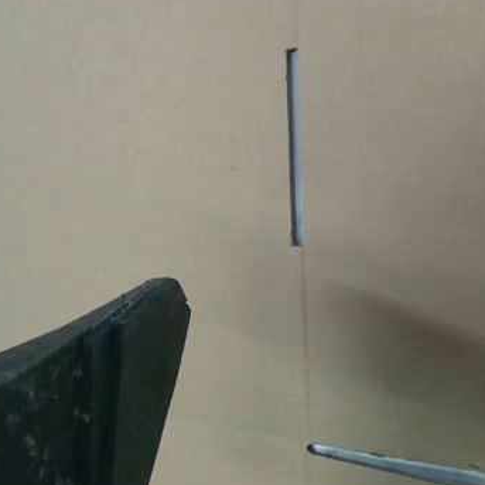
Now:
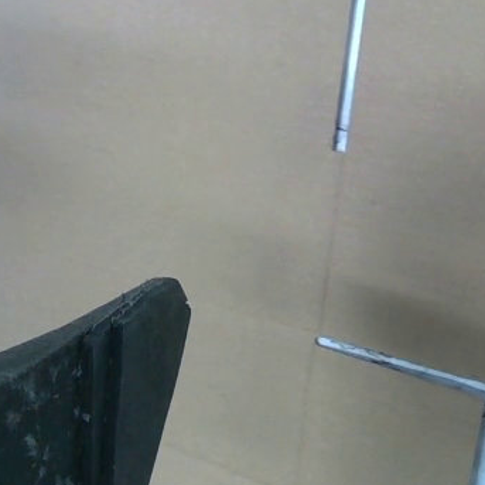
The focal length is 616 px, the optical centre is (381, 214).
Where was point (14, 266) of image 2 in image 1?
hidden
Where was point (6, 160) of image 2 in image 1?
hidden
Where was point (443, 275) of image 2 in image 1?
out of view
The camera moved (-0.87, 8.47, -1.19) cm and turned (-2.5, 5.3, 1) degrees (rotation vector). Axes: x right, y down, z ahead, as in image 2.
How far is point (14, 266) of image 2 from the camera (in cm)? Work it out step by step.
Match in image 1: hidden, so can't triangulate
Depth ~ 25.6 cm
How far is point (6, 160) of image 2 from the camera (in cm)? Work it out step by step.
Match in image 1: hidden, so can't triangulate
Depth ~ 25.4 cm
